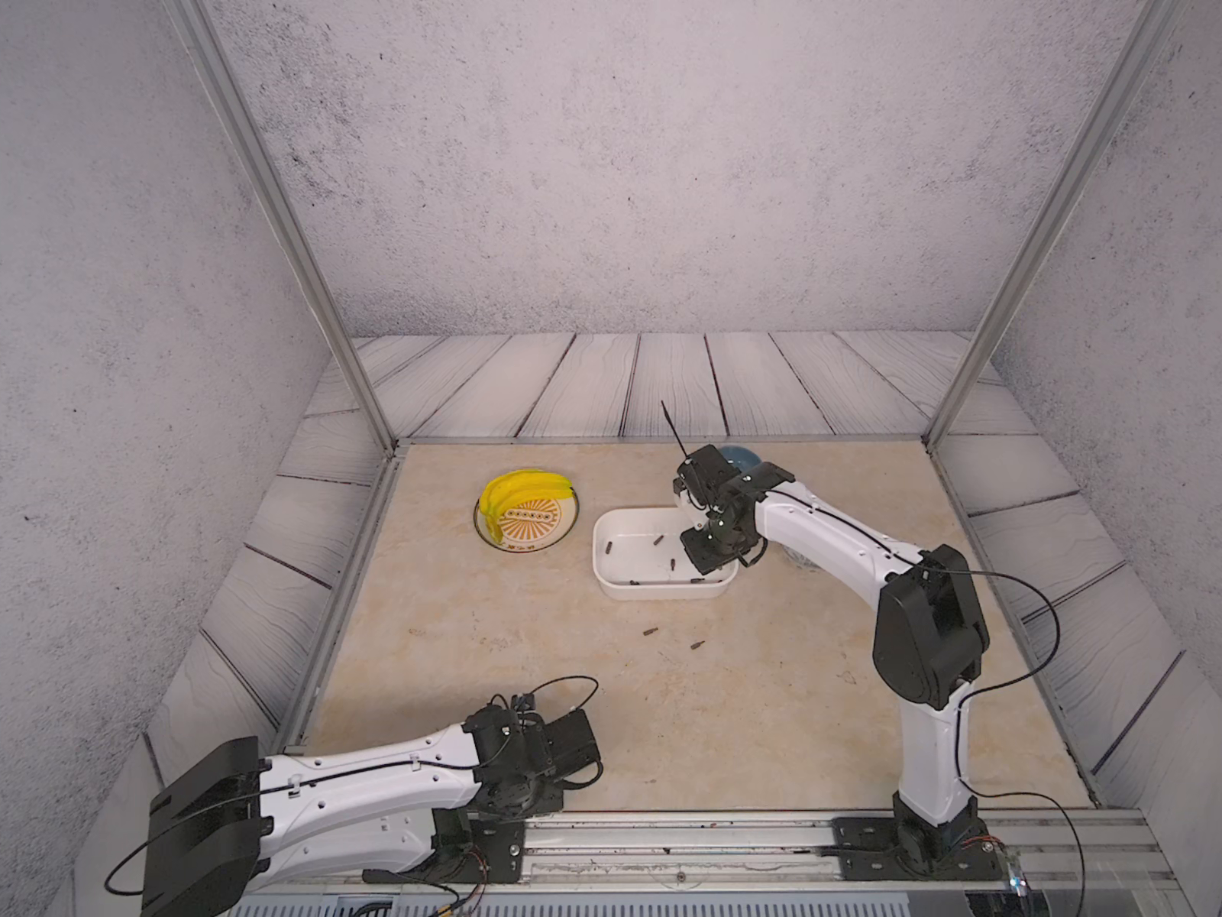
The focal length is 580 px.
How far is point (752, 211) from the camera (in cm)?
91.1
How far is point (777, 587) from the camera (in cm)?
102.0
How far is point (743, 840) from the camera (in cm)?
75.8
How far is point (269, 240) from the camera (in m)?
0.894
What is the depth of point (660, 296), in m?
1.024
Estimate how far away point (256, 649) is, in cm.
83.7
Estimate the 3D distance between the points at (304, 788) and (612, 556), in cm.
64.5
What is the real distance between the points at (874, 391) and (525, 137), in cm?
80.3
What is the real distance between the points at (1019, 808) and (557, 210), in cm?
108.8
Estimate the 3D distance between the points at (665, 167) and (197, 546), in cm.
82.4
